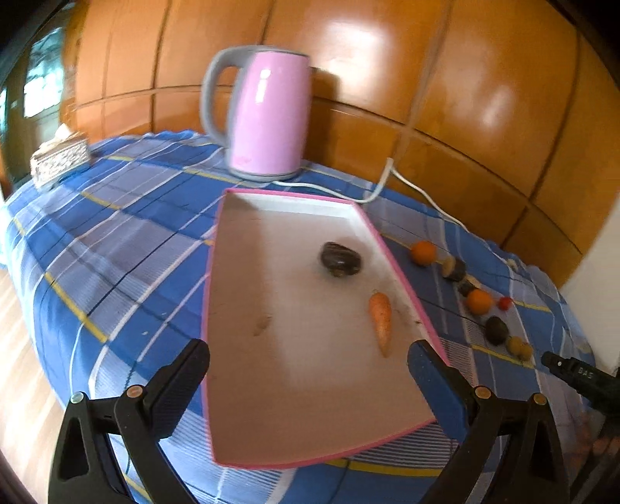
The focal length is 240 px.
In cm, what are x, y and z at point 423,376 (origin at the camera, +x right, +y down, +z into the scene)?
(4.9, 4.5, 8.6)

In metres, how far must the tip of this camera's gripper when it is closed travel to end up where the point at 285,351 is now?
0.060

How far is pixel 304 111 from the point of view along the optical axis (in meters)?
0.345

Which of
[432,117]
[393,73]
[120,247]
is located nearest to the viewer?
[120,247]

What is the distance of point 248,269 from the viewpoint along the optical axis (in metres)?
0.234

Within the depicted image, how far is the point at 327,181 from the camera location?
0.451 meters

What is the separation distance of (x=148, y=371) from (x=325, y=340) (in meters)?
0.147

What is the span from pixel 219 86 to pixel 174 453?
2.337 feet

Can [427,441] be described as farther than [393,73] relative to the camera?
No

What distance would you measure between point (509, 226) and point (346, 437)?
0.658 meters

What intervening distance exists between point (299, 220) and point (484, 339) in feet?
1.009

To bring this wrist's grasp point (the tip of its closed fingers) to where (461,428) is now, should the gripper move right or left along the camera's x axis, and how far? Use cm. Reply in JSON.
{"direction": "right", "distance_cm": 4.9}

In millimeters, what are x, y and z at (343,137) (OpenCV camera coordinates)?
(81, -306, 483)

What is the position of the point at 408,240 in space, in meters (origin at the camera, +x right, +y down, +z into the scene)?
(0.166, -0.049, 0.367)

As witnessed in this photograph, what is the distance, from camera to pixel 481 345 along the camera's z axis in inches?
9.35

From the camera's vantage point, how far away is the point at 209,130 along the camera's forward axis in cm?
32.6

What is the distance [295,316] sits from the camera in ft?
0.680

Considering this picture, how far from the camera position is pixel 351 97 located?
419 mm

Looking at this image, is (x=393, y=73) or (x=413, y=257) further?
(x=393, y=73)

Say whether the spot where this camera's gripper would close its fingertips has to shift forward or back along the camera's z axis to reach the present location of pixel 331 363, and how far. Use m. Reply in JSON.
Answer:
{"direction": "forward", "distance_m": 0.050}

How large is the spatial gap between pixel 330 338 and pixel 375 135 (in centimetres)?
46.7

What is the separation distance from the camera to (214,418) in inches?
5.05

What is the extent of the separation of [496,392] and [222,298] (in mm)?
317

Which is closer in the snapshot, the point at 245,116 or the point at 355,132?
the point at 245,116

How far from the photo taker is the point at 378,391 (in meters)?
0.169

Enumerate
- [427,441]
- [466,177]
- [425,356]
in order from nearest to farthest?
[425,356] → [427,441] → [466,177]

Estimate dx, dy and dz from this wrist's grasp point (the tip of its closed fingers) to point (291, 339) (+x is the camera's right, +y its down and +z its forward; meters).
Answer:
(-0.013, 0.022, 0.059)
